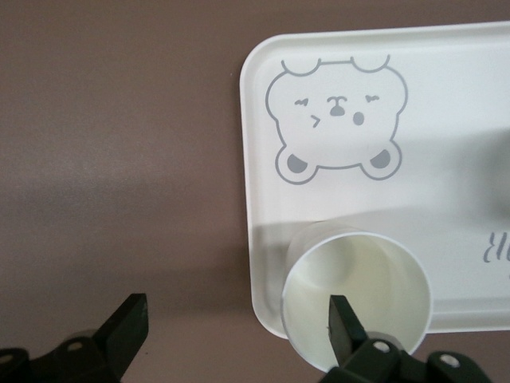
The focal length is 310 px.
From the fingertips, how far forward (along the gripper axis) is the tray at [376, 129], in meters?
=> 0.073 m
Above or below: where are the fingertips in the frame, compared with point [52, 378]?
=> above
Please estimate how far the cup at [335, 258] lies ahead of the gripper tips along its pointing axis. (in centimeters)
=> 7.3 cm
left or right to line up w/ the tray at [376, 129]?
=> right
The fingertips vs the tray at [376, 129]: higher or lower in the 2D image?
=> lower
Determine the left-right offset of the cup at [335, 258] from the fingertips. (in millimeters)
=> right: 70 mm
